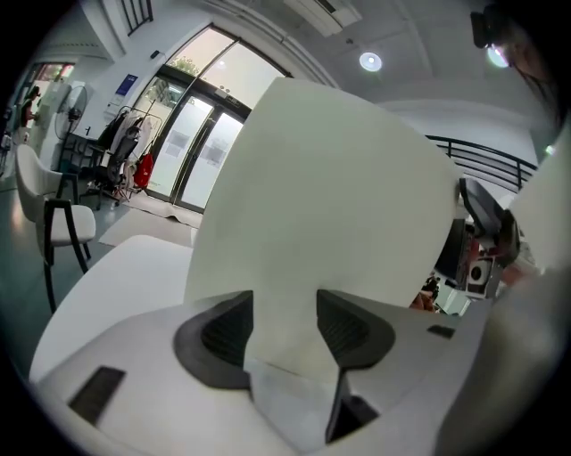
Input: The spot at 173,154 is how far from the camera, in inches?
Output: about 80.2 in
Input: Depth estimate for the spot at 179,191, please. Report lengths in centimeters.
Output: about 234.5 cm
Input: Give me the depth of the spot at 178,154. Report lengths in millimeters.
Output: about 2097 mm
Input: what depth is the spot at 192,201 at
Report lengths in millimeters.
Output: about 2574 mm
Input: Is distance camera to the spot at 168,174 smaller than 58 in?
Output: no
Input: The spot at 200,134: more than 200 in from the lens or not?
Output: no
